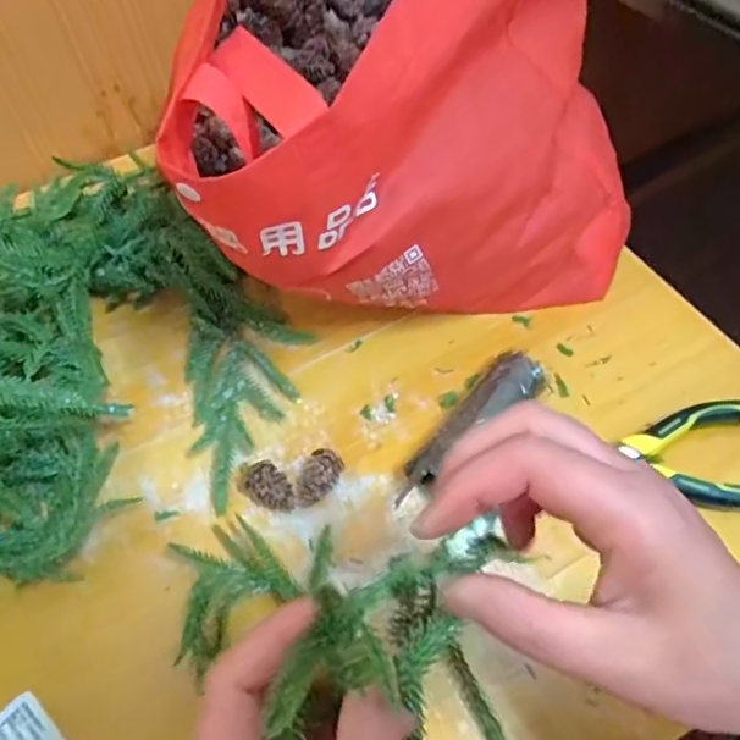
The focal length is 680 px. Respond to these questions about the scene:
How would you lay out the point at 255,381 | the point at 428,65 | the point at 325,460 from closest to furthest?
1. the point at 428,65
2. the point at 325,460
3. the point at 255,381

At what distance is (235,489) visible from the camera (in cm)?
42.5

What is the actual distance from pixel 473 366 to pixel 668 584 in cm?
28.4

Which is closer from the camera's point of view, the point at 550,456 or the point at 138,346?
the point at 550,456

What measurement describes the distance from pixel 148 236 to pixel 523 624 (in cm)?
40.7

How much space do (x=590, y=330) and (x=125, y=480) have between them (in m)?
0.330

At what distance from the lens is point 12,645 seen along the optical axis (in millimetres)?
386

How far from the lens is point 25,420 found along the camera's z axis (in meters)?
0.379

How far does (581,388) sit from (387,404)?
13.0 centimetres

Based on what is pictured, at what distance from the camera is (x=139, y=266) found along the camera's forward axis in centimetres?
50.8

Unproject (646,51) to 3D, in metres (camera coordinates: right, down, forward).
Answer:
(0.295, -0.339, 0.730)

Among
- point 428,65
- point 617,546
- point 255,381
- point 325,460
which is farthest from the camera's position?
point 255,381

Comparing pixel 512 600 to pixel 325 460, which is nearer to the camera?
pixel 512 600

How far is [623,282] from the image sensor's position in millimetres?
498

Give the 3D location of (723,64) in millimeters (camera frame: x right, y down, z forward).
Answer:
(335, -290, 650)

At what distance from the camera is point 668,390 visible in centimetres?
44.9

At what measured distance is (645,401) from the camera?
17.61 inches

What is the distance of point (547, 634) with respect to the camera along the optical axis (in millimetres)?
200

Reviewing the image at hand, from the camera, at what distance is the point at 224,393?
1.495 ft

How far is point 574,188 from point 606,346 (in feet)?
0.360

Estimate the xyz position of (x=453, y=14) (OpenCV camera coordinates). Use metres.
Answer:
(0.044, -0.188, 0.361)

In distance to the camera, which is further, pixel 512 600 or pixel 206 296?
pixel 206 296

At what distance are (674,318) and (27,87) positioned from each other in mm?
541
